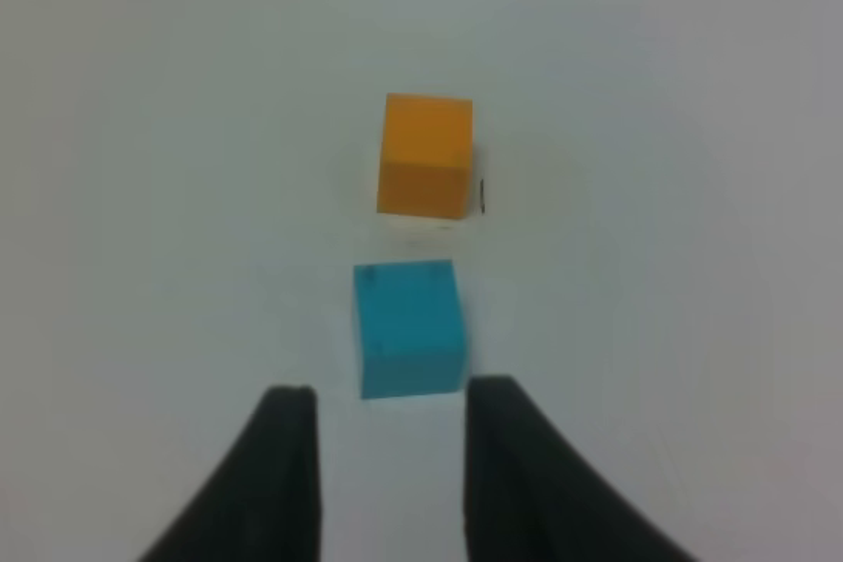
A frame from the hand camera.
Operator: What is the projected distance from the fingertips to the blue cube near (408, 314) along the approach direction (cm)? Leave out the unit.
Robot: 21.4
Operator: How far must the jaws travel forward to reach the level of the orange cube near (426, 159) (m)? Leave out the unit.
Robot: 0.277
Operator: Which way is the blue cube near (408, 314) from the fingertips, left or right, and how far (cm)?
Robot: right 2.6
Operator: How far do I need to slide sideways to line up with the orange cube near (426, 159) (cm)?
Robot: right 3.8
